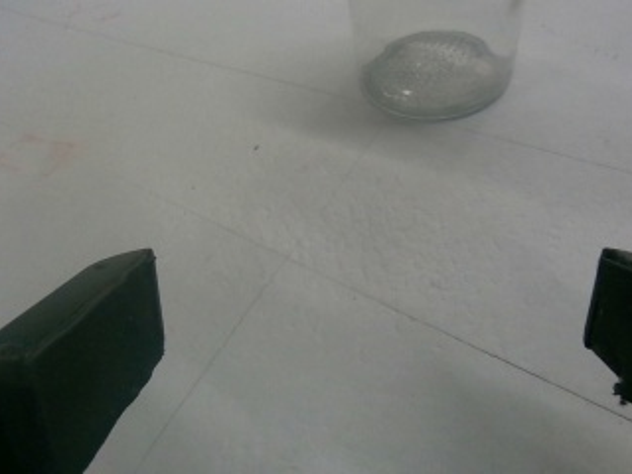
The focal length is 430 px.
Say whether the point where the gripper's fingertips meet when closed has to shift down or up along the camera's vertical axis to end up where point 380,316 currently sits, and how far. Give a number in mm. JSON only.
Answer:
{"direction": "down", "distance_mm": 22}

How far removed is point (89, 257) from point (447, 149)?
0.542ft

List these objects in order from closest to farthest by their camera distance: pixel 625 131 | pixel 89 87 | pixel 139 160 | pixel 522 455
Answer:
pixel 522 455
pixel 625 131
pixel 139 160
pixel 89 87

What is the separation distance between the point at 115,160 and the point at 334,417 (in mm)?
173

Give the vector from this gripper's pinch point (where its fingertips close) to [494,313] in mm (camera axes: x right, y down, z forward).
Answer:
(47, 19, 32)

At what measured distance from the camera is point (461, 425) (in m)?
0.127

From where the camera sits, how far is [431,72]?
18.9cm

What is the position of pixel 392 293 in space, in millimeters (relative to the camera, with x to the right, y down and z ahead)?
(28, 20, 155)

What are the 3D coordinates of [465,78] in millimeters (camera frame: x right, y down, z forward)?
(67, -71, 190)

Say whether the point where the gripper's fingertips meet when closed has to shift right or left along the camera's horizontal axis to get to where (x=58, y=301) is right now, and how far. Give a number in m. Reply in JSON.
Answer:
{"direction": "left", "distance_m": 0.054}

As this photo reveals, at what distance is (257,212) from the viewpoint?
0.189 metres

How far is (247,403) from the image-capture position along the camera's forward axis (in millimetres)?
144

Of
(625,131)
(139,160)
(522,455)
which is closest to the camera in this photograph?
(522,455)

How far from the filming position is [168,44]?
284 millimetres

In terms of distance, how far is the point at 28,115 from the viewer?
268 mm

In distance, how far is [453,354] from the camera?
0.139 meters

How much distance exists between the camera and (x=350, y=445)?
131mm

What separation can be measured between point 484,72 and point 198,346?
0.168 m

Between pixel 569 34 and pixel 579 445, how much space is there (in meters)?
0.196

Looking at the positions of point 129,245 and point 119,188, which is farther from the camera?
point 119,188

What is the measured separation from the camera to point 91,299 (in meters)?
0.070

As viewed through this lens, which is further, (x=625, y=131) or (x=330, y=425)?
(x=625, y=131)

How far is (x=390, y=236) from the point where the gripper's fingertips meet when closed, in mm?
60

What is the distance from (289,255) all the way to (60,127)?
0.175 m

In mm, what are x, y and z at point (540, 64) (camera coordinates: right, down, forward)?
(110, -85, 205)

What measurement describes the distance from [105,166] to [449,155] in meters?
0.172

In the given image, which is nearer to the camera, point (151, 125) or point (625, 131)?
point (625, 131)
